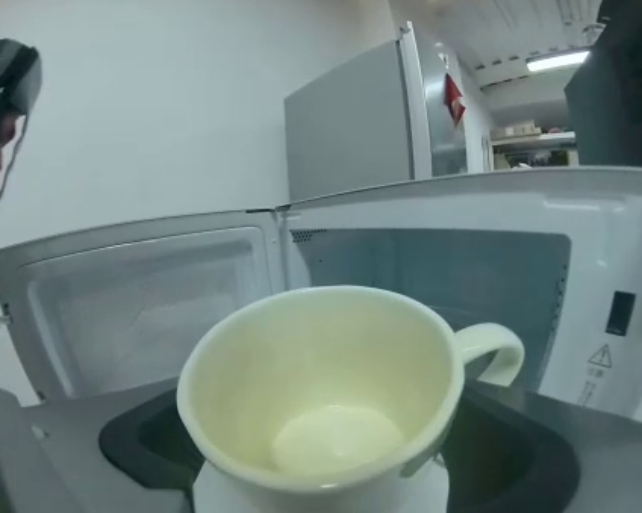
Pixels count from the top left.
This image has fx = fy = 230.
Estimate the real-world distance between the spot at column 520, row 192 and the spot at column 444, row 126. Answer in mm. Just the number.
612

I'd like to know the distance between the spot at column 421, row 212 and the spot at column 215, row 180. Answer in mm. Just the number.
865

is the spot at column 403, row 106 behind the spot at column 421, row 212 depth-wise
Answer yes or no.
Yes

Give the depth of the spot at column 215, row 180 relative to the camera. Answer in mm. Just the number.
823

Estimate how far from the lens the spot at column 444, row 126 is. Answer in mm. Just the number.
550

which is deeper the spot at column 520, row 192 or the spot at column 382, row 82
spot at column 382, row 82

